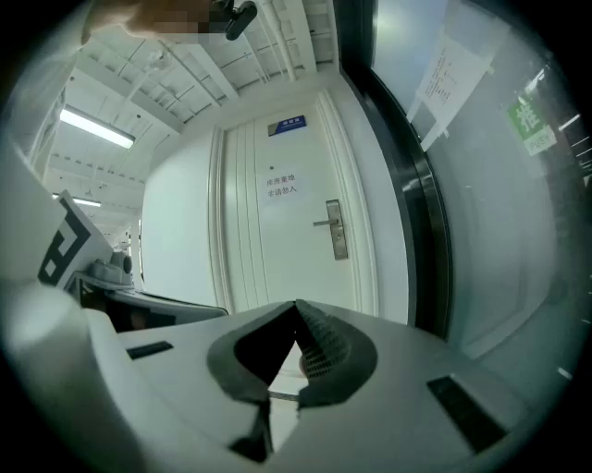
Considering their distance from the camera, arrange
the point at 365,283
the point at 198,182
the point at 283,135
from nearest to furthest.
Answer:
the point at 365,283
the point at 283,135
the point at 198,182

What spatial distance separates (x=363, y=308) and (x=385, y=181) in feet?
2.388

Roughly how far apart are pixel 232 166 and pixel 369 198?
1049 millimetres

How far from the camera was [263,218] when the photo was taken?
90.9cm

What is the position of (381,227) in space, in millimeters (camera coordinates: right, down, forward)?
(463, -38, 691)

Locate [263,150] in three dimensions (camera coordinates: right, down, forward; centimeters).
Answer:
(-25.5, -65.3, 96.5)

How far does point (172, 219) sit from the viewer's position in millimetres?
1167

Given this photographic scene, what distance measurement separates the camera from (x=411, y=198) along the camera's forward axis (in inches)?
23.61

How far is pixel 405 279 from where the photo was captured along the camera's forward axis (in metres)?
0.632

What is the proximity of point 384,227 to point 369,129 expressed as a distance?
0.677 metres

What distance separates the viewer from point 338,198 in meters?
0.792

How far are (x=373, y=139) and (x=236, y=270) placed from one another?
1290 mm

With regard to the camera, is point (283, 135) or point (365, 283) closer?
point (365, 283)

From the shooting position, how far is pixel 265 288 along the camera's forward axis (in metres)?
0.863

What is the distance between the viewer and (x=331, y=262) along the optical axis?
770 mm

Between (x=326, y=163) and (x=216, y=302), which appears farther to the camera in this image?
(x=216, y=302)

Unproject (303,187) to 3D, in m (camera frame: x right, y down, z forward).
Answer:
(0.047, -0.302, 0.854)

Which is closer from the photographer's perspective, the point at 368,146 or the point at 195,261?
the point at 368,146

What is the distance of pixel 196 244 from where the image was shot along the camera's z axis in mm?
1041

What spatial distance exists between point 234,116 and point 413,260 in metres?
1.832

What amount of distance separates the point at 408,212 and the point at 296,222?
2.053 feet

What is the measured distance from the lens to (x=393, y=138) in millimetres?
635

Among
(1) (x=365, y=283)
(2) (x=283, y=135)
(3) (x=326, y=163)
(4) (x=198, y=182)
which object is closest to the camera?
(1) (x=365, y=283)
